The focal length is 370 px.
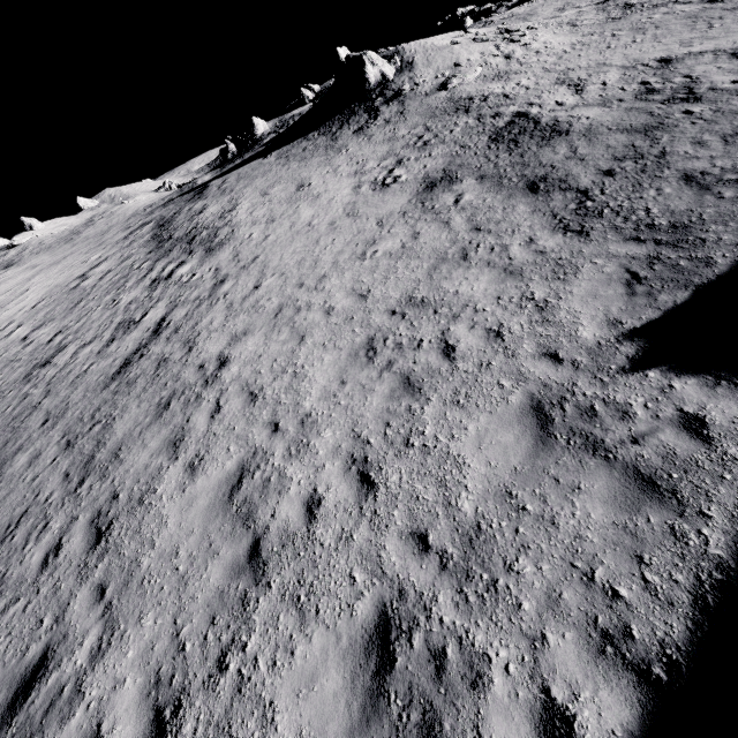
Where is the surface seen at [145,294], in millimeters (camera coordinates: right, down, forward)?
(-9940, -3313, 16438)

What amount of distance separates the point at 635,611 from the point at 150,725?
6.13m

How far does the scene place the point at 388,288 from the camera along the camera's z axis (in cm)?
1048

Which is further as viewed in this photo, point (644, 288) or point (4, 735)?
point (644, 288)

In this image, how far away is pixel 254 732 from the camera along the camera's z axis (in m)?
4.39

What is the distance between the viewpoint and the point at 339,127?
26734 millimetres

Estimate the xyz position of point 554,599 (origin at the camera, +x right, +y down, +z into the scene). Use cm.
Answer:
(216, 269, 431)

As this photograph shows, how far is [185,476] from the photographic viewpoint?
7.90m

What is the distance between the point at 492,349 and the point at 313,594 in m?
5.42

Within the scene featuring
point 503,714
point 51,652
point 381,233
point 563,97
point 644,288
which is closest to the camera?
point 503,714

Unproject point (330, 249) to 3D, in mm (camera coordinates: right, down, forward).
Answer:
(-1416, -4374, 13523)

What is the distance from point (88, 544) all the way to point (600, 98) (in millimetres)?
22692

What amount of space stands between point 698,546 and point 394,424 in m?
4.41

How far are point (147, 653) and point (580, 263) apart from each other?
36.3ft

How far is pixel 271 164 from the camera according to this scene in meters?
26.7

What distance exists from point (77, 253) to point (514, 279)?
33550 mm

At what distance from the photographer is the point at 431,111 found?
870 inches

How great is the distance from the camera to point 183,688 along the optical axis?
500cm

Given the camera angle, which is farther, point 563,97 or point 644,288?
point 563,97

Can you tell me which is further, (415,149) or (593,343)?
(415,149)

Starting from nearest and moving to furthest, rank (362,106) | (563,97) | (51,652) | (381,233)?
(51,652) < (381,233) < (563,97) < (362,106)

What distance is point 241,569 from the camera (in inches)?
235

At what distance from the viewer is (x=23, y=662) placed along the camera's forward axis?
6070 mm
